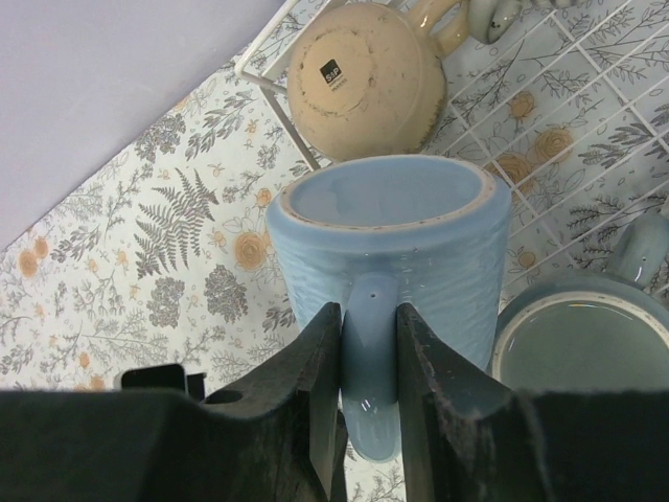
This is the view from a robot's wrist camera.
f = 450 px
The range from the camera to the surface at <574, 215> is 0.324 metres.
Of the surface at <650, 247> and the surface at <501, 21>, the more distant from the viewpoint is the surface at <501, 21>.
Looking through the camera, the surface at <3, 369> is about 0.719 metres away.
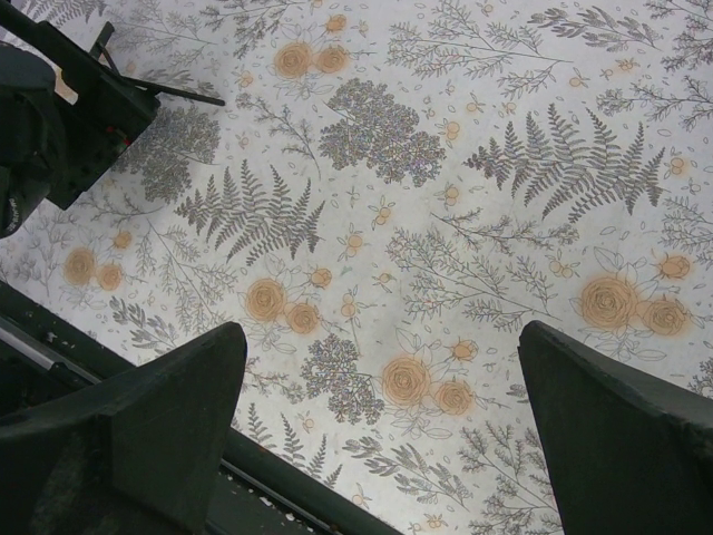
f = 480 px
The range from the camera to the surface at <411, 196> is 0.423 metres.
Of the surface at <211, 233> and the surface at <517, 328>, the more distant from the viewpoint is the surface at <211, 233>.
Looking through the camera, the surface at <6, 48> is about 0.305 metres away.
